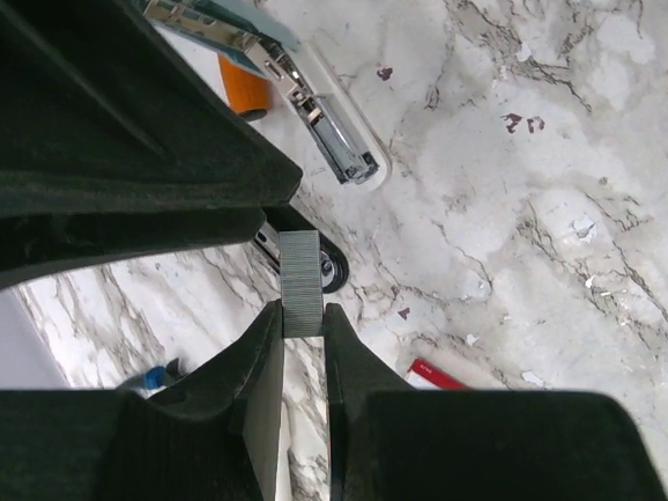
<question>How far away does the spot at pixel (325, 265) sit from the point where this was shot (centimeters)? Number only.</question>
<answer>31.7</answer>
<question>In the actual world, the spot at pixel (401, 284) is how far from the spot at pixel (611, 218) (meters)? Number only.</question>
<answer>0.126</answer>
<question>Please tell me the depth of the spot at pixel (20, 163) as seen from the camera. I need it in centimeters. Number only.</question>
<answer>10.1</answer>
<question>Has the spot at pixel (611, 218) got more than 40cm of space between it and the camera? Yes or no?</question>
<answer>No.</answer>
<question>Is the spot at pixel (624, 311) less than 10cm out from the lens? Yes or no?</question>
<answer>No.</answer>
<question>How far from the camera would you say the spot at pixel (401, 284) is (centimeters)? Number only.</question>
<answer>30.2</answer>
